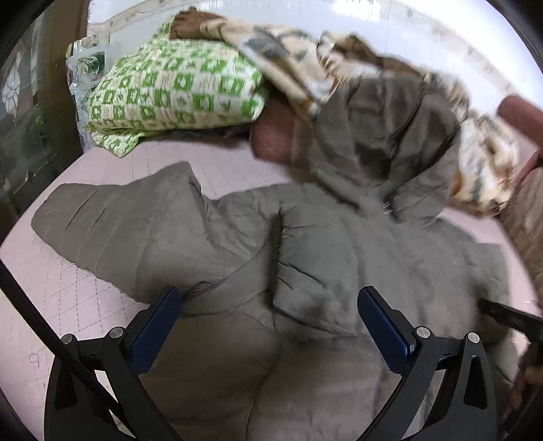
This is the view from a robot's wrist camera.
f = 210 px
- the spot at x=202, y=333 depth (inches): 5.5
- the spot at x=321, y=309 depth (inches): 5.2
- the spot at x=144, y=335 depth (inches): 2.6
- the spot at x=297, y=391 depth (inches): 4.5
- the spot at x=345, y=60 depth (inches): 14.4
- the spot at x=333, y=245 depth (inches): 6.5
